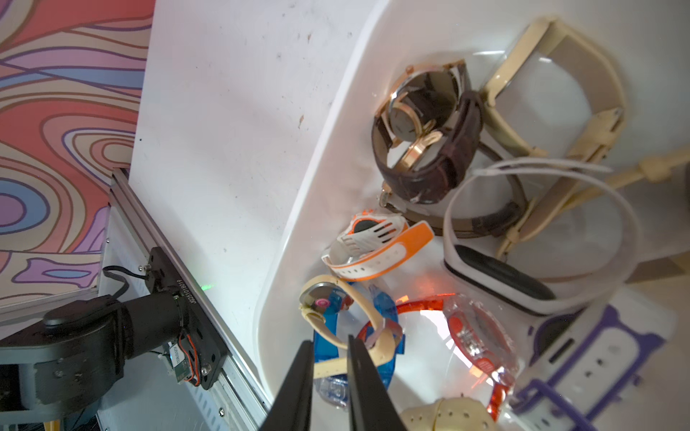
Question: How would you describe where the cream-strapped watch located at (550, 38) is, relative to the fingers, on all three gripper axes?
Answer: Right by 9.7 centimeters, then up by 10.6 centimeters, then forward by 7.0 centimeters

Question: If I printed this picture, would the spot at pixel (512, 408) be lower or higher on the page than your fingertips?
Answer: Lower

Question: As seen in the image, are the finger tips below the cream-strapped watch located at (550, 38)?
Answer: Yes

